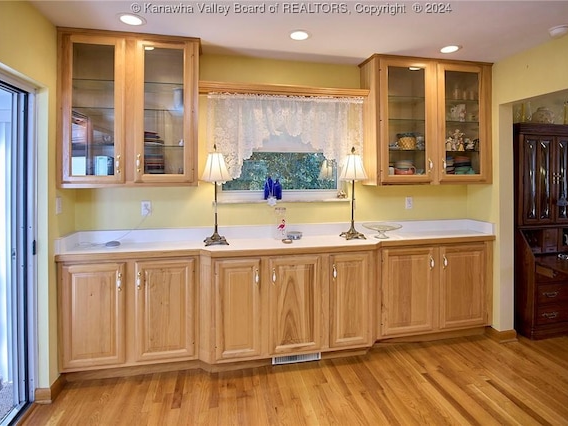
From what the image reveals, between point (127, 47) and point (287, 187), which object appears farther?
point (287, 187)

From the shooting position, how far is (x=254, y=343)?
2650mm

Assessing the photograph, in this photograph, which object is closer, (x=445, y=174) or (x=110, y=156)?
(x=110, y=156)

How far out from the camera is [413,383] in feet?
8.16

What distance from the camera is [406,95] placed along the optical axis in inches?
121

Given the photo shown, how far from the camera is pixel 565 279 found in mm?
3183

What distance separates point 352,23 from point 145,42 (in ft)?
4.80

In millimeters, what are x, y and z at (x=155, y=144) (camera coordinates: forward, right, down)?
(2656, -947, -506)

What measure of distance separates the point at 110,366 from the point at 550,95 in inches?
152

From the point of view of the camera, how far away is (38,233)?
2.31 metres

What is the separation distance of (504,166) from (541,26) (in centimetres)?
115

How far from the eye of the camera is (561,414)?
2105 millimetres

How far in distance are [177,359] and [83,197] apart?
4.74 ft

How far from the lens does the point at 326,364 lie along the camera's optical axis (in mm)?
2761

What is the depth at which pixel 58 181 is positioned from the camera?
2455 mm

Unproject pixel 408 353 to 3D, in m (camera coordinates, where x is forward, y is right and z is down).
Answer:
(2.94, 1.03, 1.16)

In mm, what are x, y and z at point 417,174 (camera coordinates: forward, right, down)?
(3081, 1162, -335)

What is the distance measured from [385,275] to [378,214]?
2.14ft

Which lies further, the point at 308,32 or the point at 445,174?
the point at 445,174

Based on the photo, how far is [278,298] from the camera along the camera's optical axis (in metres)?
2.67

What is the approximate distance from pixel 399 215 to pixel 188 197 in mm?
1940
